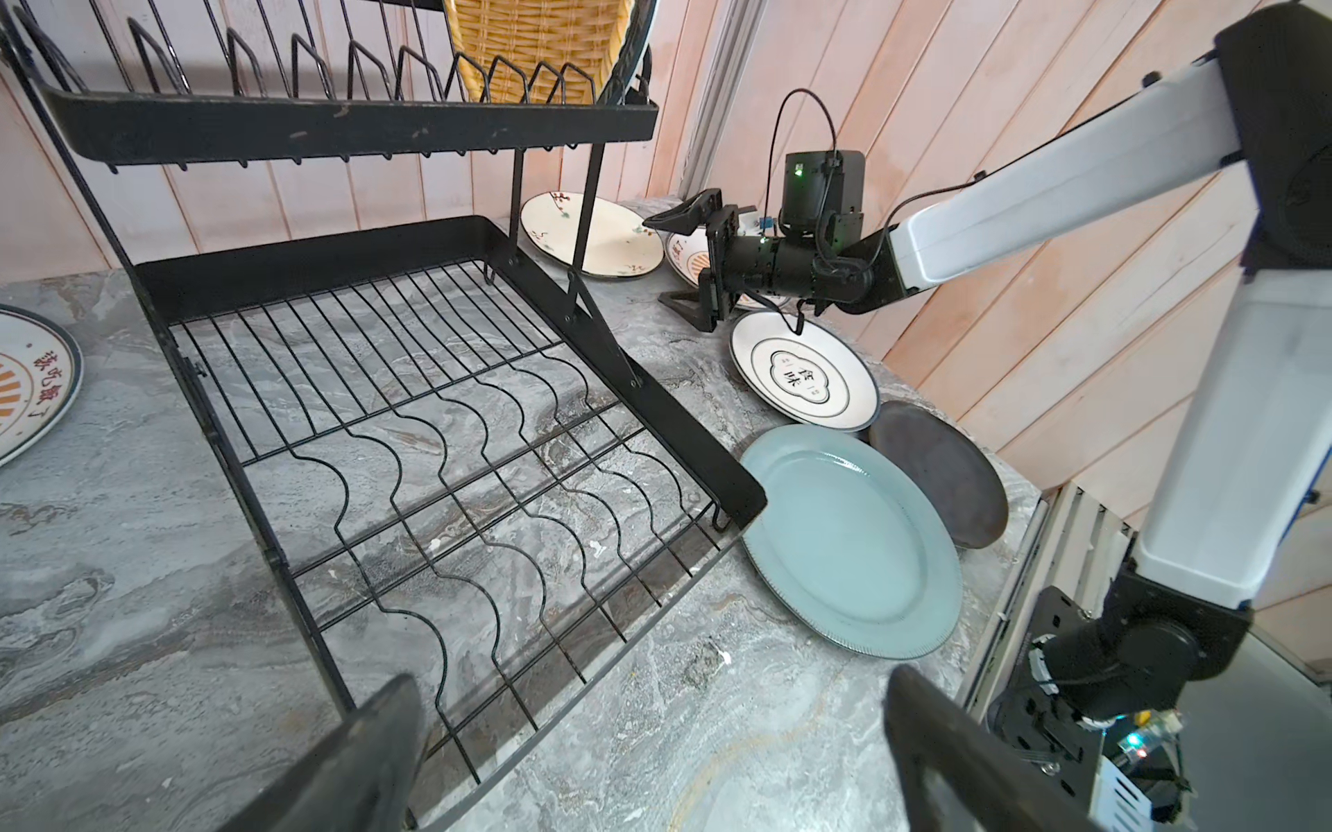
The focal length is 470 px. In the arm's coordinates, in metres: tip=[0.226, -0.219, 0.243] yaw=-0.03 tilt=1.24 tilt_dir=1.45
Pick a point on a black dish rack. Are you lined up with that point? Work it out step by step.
Black dish rack: at (488, 495)
Going straight down, the gripper lands: below the image
Offset right in the image: about -0.074 m
Offset up in the image: about 0.196 m
Image right, in the arm's axes = (cos(yaw), sin(yaw)) = (cos(-0.03), sin(-0.03)) = (1.000, -0.030)
Image up, in the arm's axes = (-sin(yaw), cos(yaw)) = (0.030, 1.000)
Move = offset right * image right + offset up * image up = -0.074 * (1.000, -0.030) + 0.196 * (0.030, 1.000) = (-0.068, 0.198) m
Target = tip + move = (0.226, -0.219) + (-0.068, 0.198) = (0.158, -0.021) m
Distance to move = sqrt((-0.068)^2 + 0.198^2) = 0.209 m
Lined up (within 0.02 m)? 0.209 >= 0.02, so no
